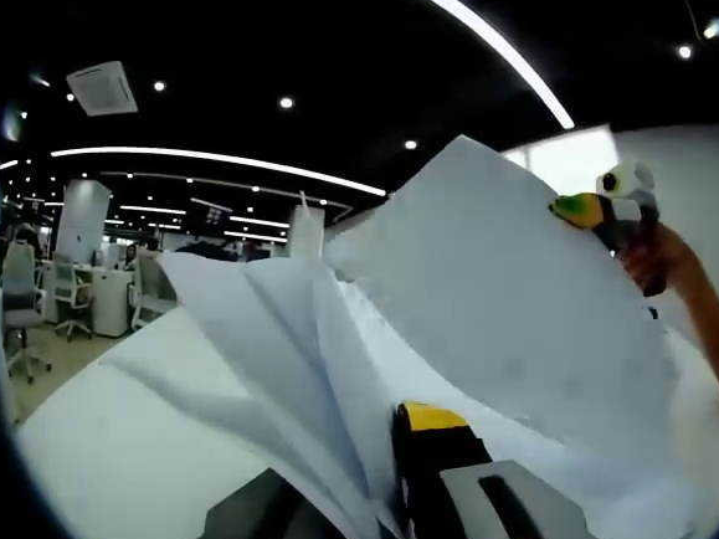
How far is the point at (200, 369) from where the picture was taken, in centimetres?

28.0 centimetres

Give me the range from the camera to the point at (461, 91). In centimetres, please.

217.1 centimetres

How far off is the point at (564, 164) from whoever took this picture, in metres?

1.991 metres

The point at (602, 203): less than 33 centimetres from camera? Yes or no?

Yes

